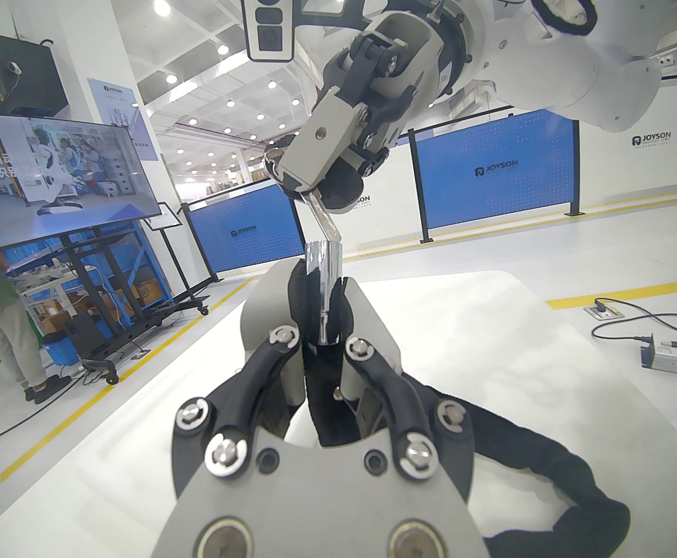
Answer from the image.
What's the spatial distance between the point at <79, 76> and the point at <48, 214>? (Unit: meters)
Around 1.695 meters
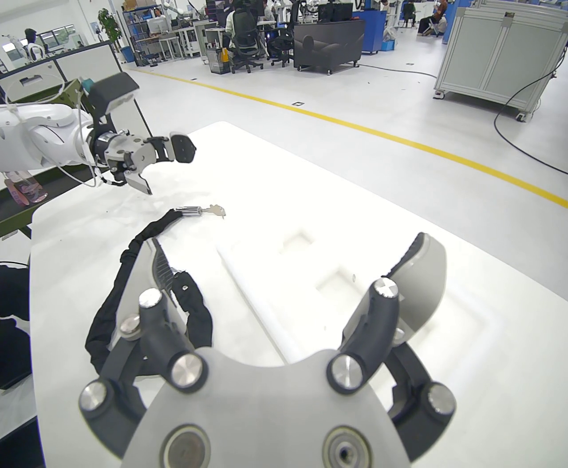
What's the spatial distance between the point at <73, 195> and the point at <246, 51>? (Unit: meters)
Around 4.632 meters
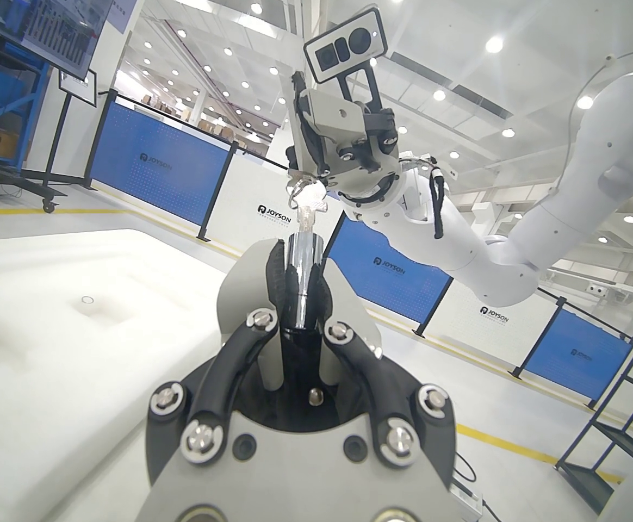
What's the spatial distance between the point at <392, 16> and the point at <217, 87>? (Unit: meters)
Around 4.079 meters
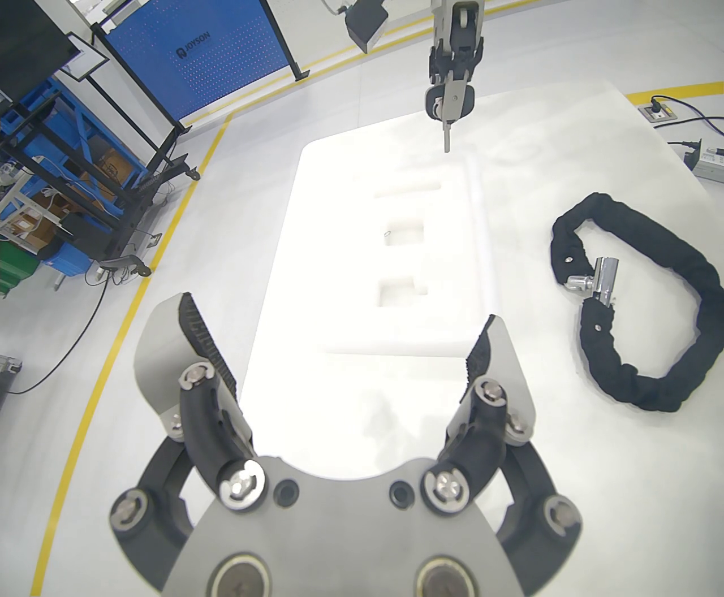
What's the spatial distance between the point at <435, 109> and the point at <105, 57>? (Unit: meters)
Around 3.096 meters
